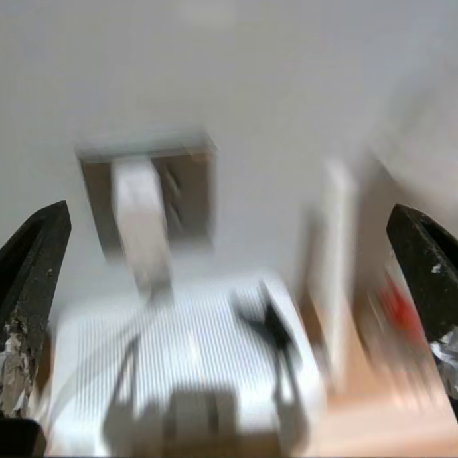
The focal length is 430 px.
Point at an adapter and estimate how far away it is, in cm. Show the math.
Pixel: (141, 222)
Opposite edges: (119, 232), (166, 225)
Apparent size = sqrt((166 - 119)^2 + (232 - 225)^2) = 48 px
Physical size ≈ 2.9 cm
Distance = focal length * physical size / apparent size = 430 * 2.9 / 48 = 26.0 cm
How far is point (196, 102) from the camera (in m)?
0.266
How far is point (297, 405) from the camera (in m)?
0.312
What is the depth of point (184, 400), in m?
0.322
